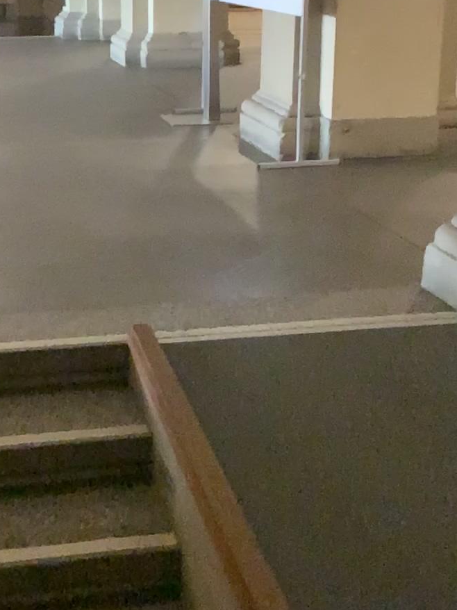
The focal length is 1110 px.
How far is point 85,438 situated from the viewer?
2.86 meters

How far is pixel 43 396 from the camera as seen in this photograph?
3.05m

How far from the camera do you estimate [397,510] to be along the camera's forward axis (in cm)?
244

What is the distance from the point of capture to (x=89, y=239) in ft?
13.4

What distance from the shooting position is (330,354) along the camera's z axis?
3122mm

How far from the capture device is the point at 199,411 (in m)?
2.77

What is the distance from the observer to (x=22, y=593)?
2587 millimetres

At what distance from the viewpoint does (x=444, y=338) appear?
10.7 ft

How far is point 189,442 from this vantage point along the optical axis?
2561 millimetres

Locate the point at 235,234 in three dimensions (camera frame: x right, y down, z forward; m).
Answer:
(0.03, -0.27, 4.19)
